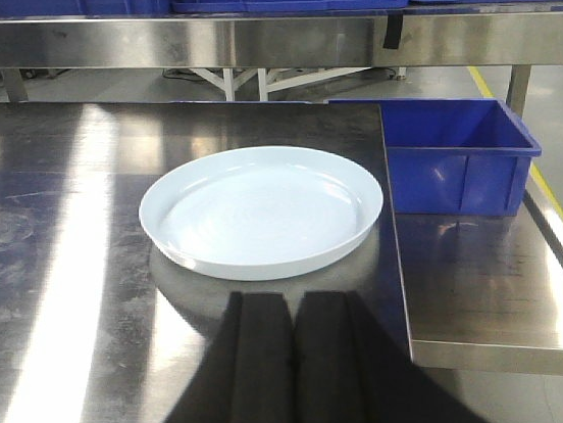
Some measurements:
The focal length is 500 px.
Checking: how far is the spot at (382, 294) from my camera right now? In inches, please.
12.2
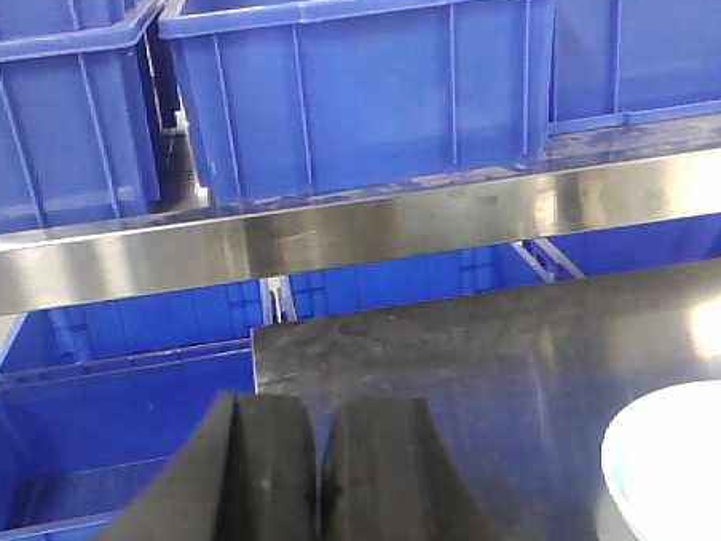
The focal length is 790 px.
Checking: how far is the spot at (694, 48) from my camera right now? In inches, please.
32.8
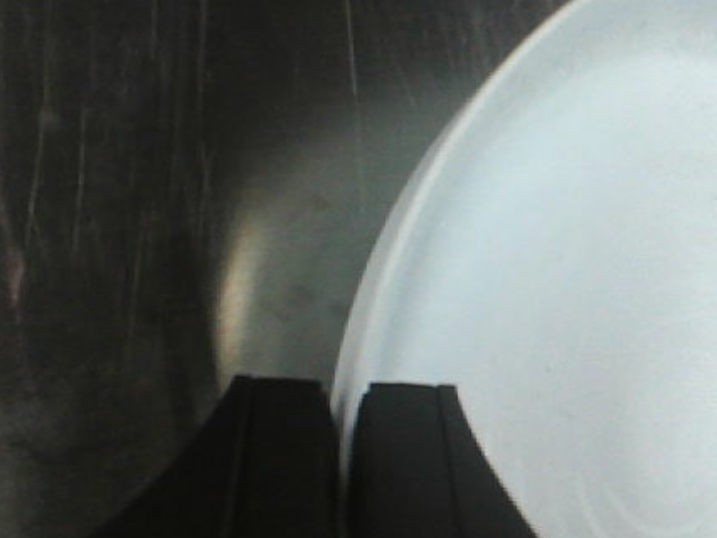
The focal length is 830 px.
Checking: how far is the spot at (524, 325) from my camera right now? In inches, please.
6.3
